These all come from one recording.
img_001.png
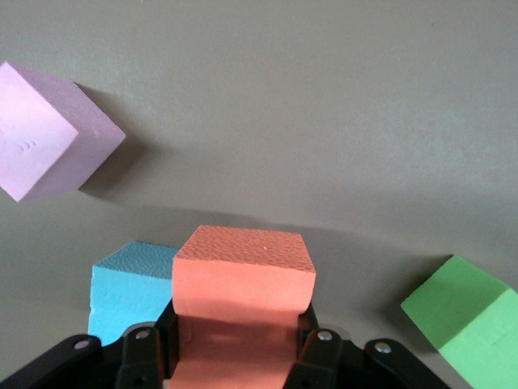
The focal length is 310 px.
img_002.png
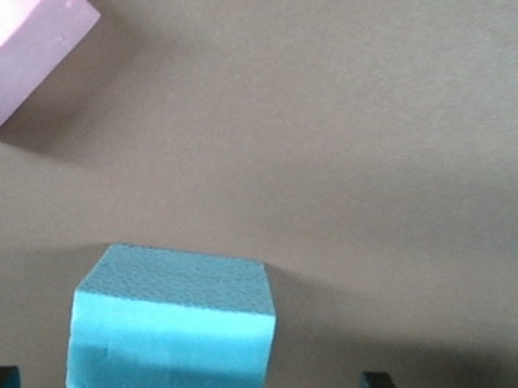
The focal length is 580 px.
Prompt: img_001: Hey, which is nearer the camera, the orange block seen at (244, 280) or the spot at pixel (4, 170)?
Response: Closer: the orange block seen at (244, 280)

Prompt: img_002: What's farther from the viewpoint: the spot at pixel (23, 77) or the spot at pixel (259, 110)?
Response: The spot at pixel (259, 110) sits farther back.

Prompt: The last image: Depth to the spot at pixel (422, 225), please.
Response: 22.5 cm or so.

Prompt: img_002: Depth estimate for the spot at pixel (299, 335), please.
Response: The depth is 23.1 cm.

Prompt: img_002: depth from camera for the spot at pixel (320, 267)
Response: 22.6 cm, roughly.

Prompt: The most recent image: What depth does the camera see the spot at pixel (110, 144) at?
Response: 21.3 cm or so.

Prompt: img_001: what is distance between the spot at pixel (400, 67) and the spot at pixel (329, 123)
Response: Straight line: 6.4 cm.

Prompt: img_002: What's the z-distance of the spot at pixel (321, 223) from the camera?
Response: It's 22.3 cm away.

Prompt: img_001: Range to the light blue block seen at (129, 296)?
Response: The camera is 20.5 cm from the light blue block seen at (129, 296).

